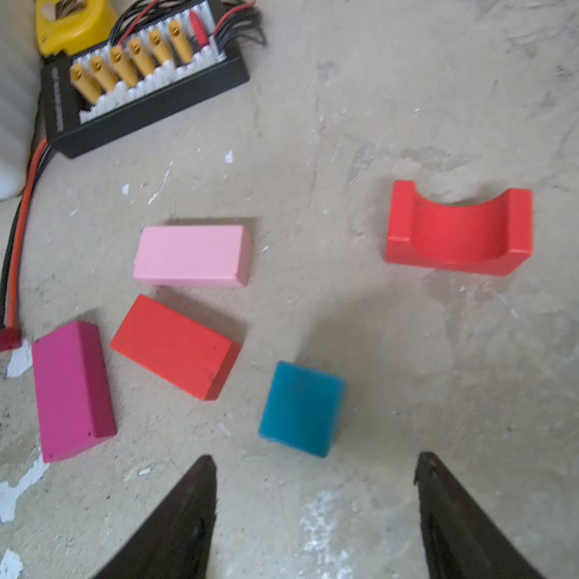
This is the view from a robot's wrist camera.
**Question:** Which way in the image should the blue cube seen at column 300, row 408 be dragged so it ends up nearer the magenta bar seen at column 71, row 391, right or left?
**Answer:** left

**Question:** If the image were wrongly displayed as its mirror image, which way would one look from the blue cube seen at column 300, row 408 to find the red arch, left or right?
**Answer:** left

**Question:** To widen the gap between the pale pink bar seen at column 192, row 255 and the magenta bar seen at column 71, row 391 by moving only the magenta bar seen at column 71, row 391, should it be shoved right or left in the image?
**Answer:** left

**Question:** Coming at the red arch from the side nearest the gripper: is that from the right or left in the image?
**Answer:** left

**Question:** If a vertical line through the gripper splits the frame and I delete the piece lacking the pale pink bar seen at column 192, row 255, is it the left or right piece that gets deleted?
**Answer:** right

